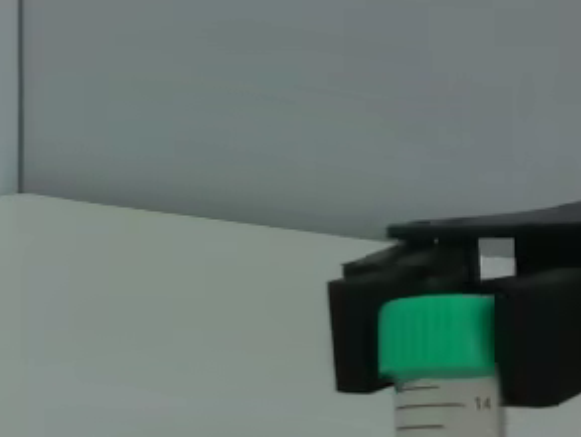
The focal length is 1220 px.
[request] what depth is the point at x=167, y=244 at
(in centimeters) A rough figure will do.
[reply] About 76 centimetres from the camera.
[request] At what distance from the camera does the point at x=555, y=25 appear, in centimeters? A rough figure will do.
[reply] It's roughly 76 centimetres from the lens.
[request] Let me know the depth of the point at x=187, y=152. (in centimeters) A rough figure will do.
[reply] Somewhere near 81 centimetres.
[request] Quick check: how far is the point at x=167, y=244 from the point at x=292, y=200, in centimeters? A rough figure will do.
[reply] Somewhere around 10 centimetres.
[request] How far is the point at x=49, y=43 from where the picture was taken, in centimeters? A rough figure will do.
[reply] It's roughly 79 centimetres from the lens.
[request] Camera-to-point at x=445, y=131 range, in centimeters? A rough figure will do.
[reply] 79 centimetres.
[request] If I'm looking through this camera, how far away is the point at x=292, y=200, in centimeters? A rough figure will do.
[reply] About 81 centimetres.
